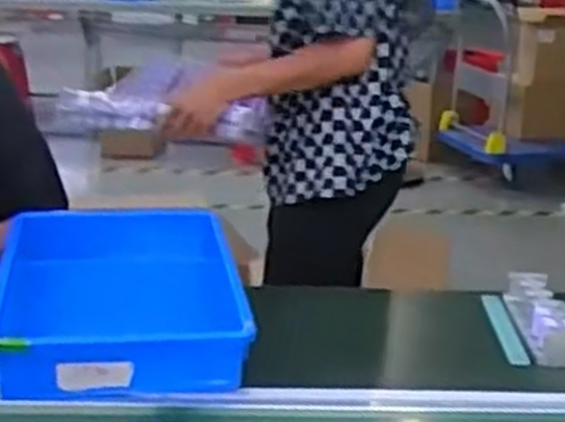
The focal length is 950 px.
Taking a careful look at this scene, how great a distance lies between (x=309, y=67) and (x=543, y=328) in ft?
2.510

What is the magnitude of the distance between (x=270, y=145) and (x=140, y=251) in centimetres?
50.4

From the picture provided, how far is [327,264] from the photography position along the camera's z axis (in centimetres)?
178.4

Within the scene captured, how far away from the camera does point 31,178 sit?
5.071ft

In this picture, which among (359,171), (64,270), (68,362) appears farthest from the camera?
(359,171)

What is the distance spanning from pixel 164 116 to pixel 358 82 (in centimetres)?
35.8

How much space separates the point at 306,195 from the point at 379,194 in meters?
0.154

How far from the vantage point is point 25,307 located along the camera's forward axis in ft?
4.129

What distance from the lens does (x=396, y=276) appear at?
240.4 centimetres

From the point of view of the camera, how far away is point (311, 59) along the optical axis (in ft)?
5.728

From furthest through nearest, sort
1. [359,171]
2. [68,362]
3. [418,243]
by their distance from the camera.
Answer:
[418,243]
[359,171]
[68,362]

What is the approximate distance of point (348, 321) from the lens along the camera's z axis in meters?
1.362

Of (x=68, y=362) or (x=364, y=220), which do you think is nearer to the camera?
(x=68, y=362)

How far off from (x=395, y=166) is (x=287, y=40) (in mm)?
309

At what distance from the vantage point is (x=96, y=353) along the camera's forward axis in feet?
3.376

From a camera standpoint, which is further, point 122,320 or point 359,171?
point 359,171

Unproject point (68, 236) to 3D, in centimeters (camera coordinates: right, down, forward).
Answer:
(-29.8, 3.7, 132.3)

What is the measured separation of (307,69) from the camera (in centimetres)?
175.8

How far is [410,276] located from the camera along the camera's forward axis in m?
2.411

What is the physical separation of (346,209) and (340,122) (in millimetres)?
162

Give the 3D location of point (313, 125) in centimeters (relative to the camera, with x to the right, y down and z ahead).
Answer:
(5.7, -15.9, 177.3)

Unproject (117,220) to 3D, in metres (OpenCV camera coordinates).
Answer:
(-0.235, 0.015, 1.355)

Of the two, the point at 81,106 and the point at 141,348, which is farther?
the point at 81,106
